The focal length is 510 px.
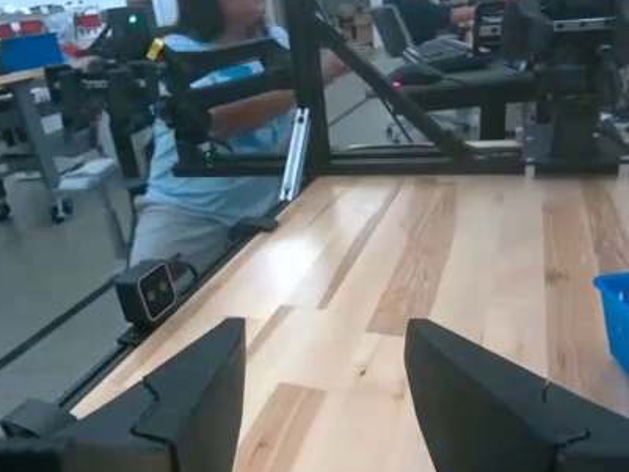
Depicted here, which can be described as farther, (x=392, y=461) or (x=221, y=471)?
(x=392, y=461)

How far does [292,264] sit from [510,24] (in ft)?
1.07

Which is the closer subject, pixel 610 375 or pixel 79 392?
pixel 610 375

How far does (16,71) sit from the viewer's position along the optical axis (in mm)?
3017

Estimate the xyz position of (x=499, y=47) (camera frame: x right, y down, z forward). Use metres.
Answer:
(0.193, -0.197, 0.553)

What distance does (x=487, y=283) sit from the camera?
1.547 ft

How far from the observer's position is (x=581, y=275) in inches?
18.35

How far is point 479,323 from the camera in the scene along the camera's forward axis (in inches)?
16.35

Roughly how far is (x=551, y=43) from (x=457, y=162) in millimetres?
240

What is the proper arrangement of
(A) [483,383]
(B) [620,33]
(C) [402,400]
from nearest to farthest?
(A) [483,383] < (C) [402,400] < (B) [620,33]

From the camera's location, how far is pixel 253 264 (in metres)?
0.56

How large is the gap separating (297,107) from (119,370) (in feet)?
1.68

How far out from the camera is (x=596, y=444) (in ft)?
0.20

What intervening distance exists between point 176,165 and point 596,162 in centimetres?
67.1

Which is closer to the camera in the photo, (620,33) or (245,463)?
(245,463)

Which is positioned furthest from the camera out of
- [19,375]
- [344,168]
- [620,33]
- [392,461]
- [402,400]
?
[19,375]

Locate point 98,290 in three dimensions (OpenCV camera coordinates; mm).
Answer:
(-1048, 265, 2393)

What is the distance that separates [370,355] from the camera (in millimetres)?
393

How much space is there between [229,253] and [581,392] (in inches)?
14.98

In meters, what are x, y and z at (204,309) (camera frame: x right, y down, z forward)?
(-0.105, 0.070, 0.481)

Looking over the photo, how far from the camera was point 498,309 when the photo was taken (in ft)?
1.41

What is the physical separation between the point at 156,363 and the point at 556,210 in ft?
1.52

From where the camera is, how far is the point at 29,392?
5.713 feet
